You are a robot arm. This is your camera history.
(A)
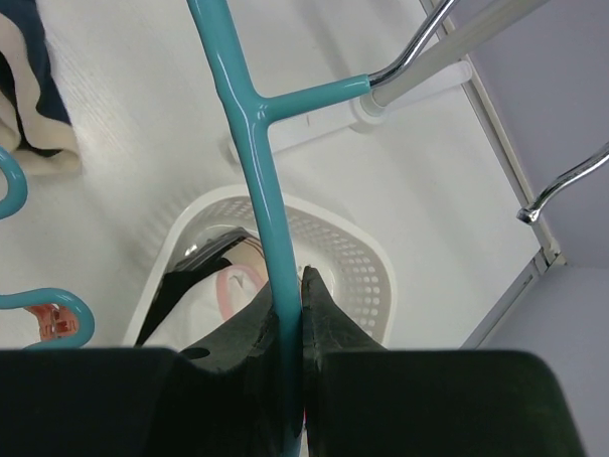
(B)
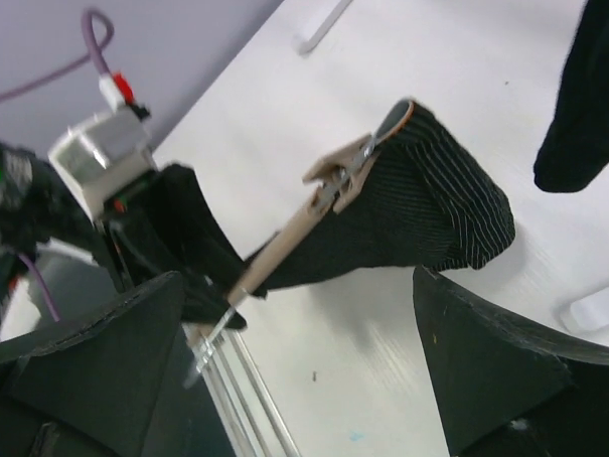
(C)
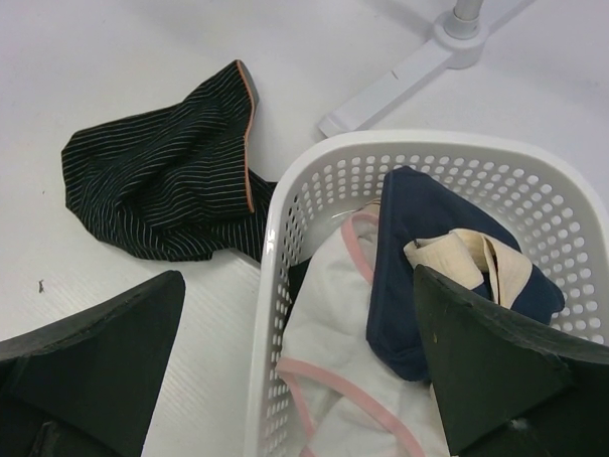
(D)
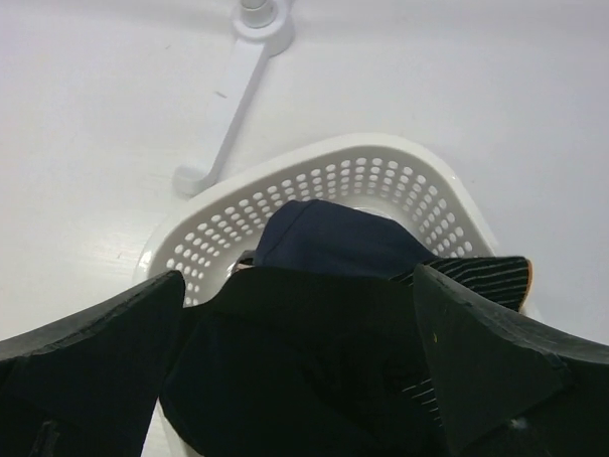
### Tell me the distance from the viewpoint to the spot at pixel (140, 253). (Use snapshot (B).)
0.266 m

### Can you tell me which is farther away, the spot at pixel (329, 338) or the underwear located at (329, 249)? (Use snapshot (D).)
the underwear located at (329, 249)

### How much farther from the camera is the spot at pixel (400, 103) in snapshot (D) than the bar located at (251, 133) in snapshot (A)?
0.292 m

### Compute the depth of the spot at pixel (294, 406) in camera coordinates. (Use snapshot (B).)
0.517 m

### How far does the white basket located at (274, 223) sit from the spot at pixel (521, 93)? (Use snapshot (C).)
0.314 m

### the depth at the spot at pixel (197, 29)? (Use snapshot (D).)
0.405 m

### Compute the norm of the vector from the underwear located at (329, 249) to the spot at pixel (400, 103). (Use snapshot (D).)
0.186 m

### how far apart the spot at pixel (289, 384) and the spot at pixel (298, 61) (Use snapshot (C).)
0.330 m

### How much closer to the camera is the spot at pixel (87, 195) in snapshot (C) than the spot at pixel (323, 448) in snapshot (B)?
0.142 m

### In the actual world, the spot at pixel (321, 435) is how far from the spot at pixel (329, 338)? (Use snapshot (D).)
0.047 m

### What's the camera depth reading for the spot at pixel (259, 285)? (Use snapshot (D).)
0.232 m

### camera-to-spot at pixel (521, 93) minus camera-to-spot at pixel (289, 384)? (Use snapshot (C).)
0.157 m

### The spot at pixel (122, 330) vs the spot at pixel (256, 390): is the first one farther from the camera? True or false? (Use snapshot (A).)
true

